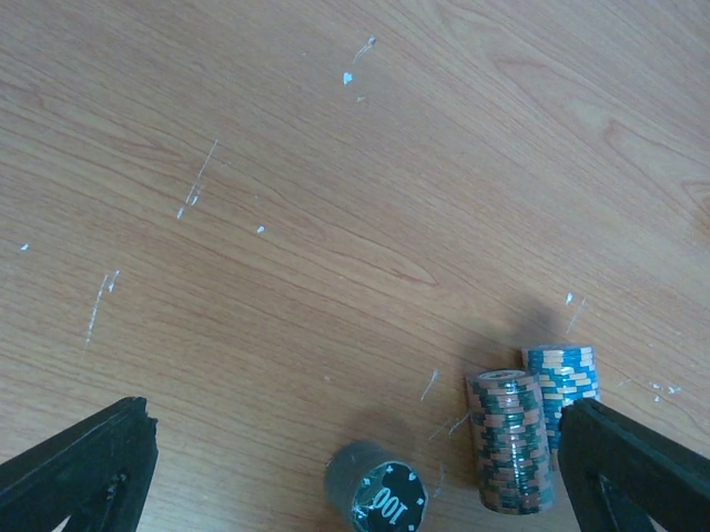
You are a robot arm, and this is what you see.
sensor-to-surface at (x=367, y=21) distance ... 268mm
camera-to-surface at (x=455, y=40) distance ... 291mm
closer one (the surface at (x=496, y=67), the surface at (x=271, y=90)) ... The surface at (x=271, y=90)
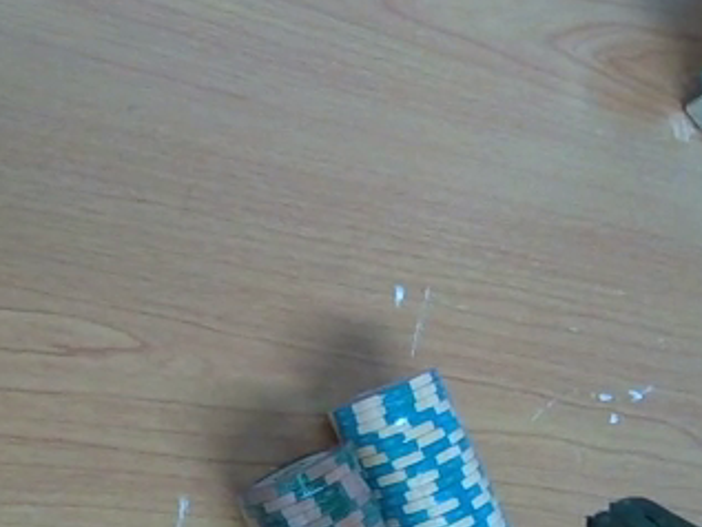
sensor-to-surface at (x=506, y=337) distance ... 361mm
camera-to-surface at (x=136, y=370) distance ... 280mm
